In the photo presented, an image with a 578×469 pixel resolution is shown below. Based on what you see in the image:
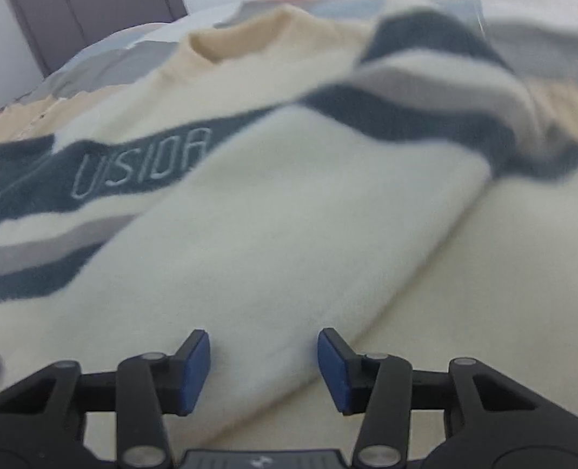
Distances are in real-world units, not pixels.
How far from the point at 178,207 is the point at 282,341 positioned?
0.11m

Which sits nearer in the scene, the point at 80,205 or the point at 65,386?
the point at 65,386

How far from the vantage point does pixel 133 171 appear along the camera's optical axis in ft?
1.01

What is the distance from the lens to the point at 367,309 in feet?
0.54

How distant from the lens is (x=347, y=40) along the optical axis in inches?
16.60

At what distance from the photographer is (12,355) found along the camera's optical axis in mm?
198

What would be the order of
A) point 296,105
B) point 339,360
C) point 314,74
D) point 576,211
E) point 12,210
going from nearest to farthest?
point 339,360 → point 576,211 → point 296,105 → point 12,210 → point 314,74

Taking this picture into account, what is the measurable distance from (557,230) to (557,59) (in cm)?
31.3

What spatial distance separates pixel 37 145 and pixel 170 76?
183mm

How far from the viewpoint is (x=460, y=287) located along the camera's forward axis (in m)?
0.17

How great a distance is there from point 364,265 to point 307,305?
3.2cm

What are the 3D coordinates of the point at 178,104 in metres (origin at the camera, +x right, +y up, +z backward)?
(-0.112, 0.135, -0.390)

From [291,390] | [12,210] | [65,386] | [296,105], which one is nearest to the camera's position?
[65,386]

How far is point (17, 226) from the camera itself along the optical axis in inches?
11.27

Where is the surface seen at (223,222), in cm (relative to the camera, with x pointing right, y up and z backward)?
(-3.5, 0.7, -21.3)

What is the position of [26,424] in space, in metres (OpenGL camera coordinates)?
(-0.046, -0.034, -0.055)

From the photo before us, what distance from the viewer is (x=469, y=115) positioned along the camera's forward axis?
0.22m

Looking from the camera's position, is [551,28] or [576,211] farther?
[551,28]

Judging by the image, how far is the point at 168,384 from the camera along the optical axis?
0.298ft

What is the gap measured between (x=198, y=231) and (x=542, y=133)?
237mm

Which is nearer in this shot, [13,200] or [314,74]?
[13,200]

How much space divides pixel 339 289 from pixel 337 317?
0.045ft

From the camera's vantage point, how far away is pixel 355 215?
19.8cm
